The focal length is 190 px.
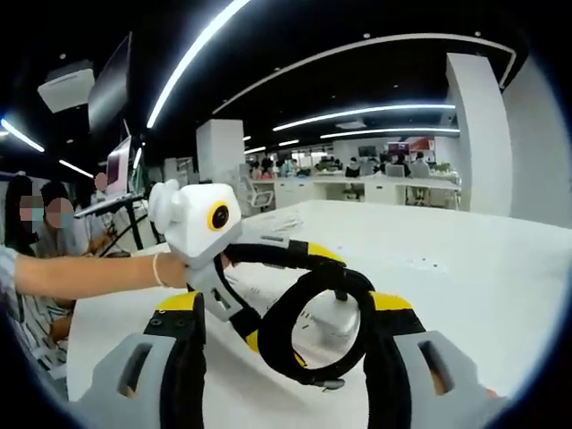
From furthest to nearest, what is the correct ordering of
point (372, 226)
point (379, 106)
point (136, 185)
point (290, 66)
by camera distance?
point (379, 106), point (290, 66), point (136, 185), point (372, 226)

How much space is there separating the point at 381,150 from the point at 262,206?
3550 millimetres

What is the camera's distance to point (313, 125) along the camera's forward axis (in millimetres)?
4812

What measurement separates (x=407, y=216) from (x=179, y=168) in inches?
224.17

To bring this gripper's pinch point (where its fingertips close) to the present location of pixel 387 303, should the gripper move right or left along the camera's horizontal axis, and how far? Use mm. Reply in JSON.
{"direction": "right", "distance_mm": 46}

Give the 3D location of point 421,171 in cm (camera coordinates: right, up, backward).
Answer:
(260.9, 81.6, -285.8)

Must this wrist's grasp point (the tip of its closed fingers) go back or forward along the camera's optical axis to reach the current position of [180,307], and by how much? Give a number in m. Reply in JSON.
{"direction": "back", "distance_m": 0.046}

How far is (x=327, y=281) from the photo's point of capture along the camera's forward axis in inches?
4.42

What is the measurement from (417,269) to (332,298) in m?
0.26

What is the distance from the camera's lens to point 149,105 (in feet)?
8.70

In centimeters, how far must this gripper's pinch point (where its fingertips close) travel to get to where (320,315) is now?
3.5

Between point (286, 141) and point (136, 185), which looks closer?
point (136, 185)

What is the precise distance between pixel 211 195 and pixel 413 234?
518mm

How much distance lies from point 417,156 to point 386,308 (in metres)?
5.35

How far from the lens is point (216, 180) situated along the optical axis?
14.135 ft

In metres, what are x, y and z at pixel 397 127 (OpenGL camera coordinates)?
(3.000, 2.311, -4.011)

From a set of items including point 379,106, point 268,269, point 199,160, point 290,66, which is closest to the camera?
point 268,269

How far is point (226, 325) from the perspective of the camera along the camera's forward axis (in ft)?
0.71

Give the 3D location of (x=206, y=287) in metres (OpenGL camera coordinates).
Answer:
(-0.080, -0.075, -0.170)

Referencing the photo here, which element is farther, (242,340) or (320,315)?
(242,340)

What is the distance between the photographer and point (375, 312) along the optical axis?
3.16 inches

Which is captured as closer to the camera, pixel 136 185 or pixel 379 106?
pixel 136 185

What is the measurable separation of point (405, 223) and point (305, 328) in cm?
53.3

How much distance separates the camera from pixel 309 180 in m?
2.81

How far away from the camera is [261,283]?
0.32 m

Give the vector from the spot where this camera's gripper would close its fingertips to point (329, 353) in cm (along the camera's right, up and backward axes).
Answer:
(3.4, -8.6, -2.1)

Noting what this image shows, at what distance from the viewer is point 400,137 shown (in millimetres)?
4073
